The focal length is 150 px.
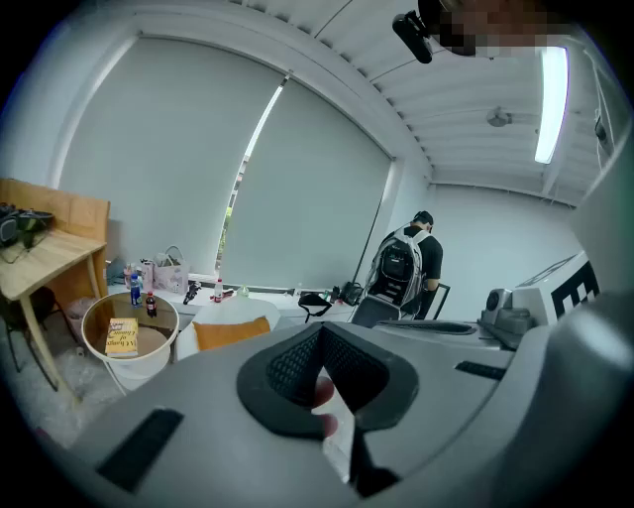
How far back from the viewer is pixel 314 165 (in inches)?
54.42

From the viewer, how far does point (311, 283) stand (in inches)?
70.08

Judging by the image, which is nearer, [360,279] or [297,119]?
[297,119]

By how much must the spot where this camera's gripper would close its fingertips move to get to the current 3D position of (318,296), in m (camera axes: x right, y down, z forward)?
(-0.012, 0.461, 1.591)

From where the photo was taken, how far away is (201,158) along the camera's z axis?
872mm

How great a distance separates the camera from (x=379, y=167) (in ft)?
6.212

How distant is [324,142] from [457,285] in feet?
9.823

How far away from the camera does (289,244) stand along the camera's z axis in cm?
148.1

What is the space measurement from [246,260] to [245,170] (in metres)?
0.780

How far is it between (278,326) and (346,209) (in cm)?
145.1

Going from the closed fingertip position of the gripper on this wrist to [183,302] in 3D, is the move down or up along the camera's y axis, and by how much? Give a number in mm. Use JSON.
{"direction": "down", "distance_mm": 318}

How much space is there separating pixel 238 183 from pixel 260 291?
1048mm

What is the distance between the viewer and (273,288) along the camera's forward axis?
1.517 meters

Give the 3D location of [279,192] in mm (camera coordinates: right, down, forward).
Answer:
(-354, -537, 1283)

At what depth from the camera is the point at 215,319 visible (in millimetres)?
829

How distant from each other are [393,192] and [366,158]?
0.638 metres

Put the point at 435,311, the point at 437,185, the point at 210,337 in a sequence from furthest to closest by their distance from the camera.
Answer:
the point at 437,185
the point at 435,311
the point at 210,337

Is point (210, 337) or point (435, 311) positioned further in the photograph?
point (435, 311)

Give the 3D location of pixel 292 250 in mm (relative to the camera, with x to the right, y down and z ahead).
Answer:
(-268, -16, 1518)

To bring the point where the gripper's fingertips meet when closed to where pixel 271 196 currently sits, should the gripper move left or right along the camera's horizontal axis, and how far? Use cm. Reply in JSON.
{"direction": "left", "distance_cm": 42.5}

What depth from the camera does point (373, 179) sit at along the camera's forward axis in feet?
6.210

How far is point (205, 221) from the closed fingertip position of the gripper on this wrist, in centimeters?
136.8

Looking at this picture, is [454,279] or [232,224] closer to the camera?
[232,224]

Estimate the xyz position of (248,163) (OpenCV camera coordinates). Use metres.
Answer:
(-0.582, -0.732, 1.060)

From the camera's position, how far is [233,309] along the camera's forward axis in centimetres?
97.2

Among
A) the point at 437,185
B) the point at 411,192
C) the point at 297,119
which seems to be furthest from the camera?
the point at 437,185

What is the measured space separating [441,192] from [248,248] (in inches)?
134.98
